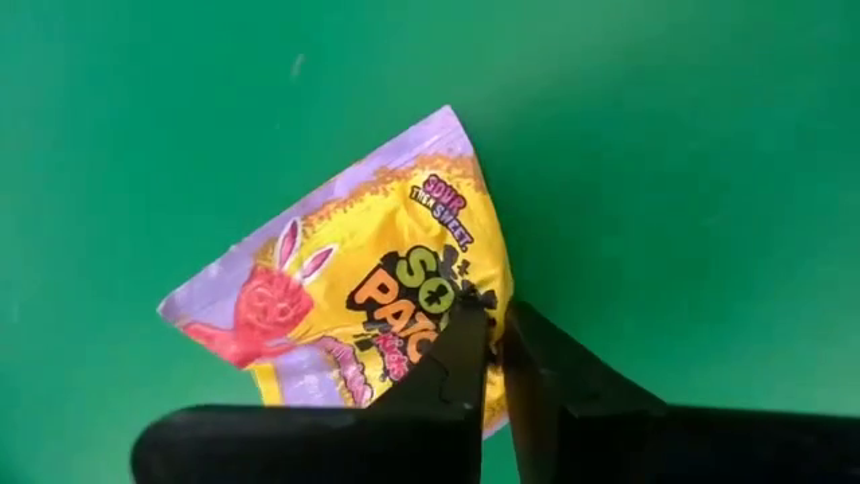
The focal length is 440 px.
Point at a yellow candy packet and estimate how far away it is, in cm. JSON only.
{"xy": [317, 304], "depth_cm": 11.1}
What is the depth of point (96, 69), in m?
0.122
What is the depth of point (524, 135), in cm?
10.9
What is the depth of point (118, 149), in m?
0.125
